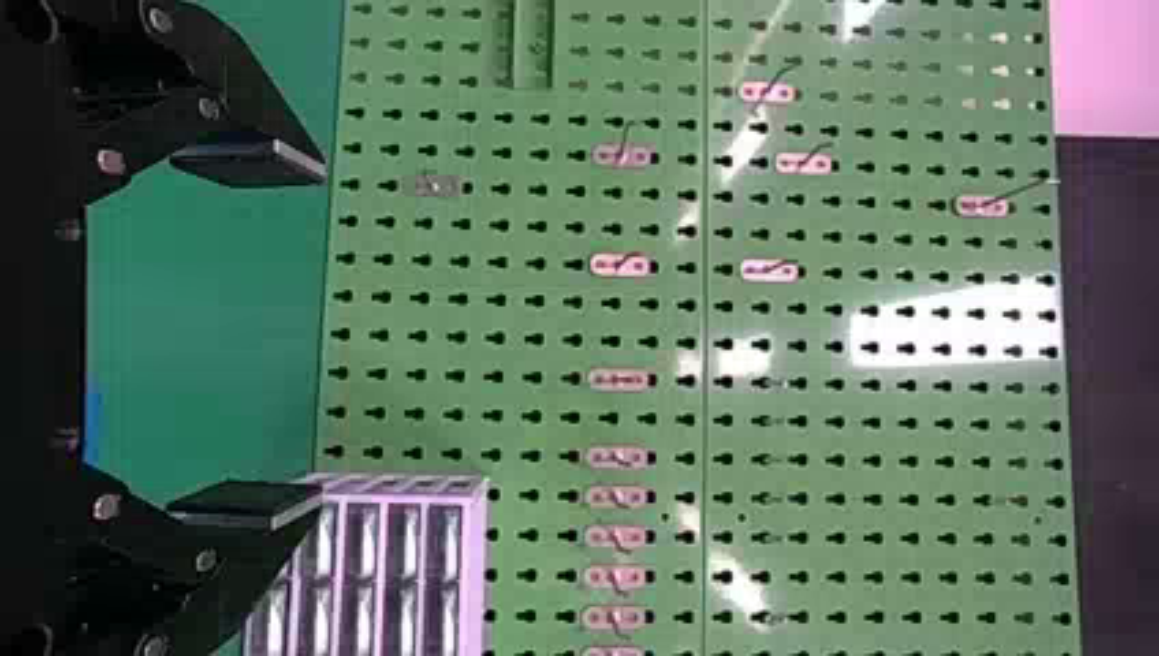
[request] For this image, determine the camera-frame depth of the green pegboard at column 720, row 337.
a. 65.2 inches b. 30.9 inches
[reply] b
